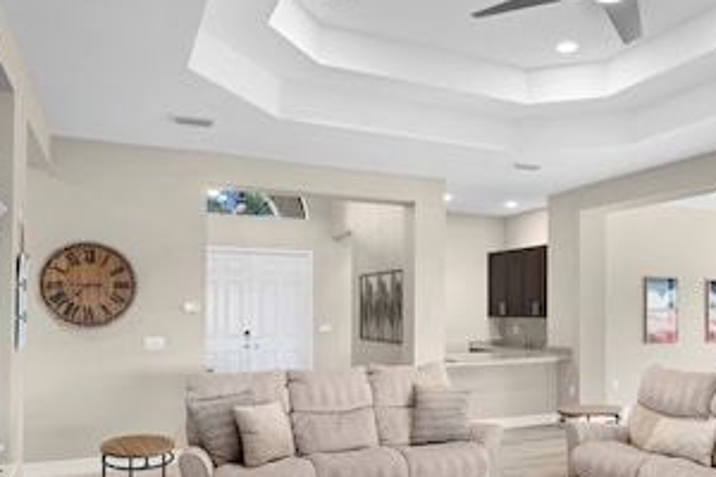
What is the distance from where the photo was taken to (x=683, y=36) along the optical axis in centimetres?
416

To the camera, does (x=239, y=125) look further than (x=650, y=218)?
No

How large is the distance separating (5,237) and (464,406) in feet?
9.29

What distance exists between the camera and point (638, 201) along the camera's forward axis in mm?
6357

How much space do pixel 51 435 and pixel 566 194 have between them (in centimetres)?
561

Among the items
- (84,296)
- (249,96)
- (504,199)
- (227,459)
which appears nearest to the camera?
(227,459)

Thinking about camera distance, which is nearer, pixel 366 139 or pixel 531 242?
pixel 366 139

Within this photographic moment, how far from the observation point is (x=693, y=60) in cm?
409

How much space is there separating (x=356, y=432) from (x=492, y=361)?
10.6 ft

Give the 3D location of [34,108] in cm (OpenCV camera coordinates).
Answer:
(-205, -80, 473)

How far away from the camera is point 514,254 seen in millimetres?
8672

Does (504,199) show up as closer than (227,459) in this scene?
No

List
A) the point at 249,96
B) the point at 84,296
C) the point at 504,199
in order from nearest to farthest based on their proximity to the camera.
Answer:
the point at 249,96
the point at 84,296
the point at 504,199

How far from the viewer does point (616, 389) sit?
755 cm

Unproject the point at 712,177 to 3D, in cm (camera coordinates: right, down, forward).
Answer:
(308, -52, 541)

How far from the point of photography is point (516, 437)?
21.2 ft

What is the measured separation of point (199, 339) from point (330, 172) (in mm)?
1983

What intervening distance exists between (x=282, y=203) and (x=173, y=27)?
6.46 metres

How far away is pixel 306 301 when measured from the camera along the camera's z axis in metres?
9.28

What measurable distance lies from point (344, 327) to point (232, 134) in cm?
473

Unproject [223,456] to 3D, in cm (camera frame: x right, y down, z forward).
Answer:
(-75, 127, 380)

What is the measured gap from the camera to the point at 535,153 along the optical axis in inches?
226

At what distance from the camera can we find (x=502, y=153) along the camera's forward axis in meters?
5.80
